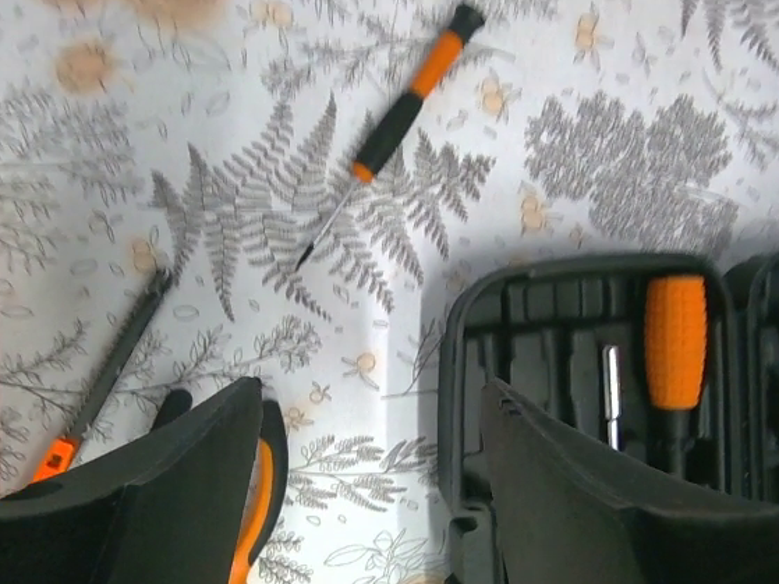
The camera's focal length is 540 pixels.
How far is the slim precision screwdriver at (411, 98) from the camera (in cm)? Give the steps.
Actual span: about 14.3 cm
Opposite edges: (295, 265), (475, 8)
Span in the image = sqrt((475 - 295)^2 + (265 - 8)^2) = 314 px
Distance from the camera = focal length * actual span / span in the image = 540 * 14.3 / 314 = 24.6 cm
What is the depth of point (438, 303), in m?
0.258
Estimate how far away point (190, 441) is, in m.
0.099
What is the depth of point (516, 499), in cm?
11.5
